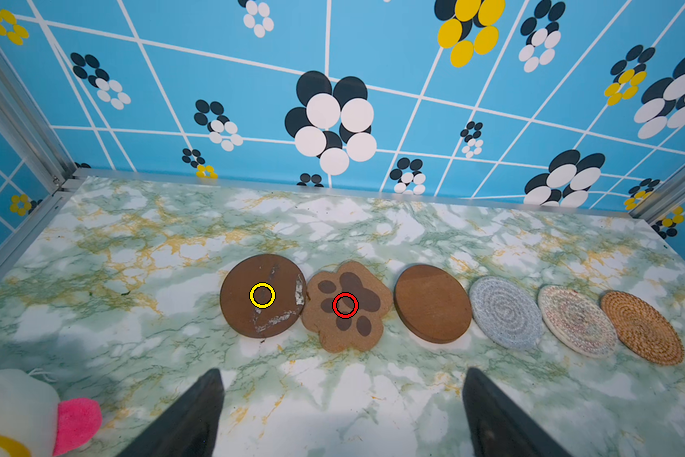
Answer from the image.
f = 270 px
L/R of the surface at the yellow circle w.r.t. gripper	left
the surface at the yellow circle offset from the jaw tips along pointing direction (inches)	9
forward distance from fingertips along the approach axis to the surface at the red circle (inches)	9
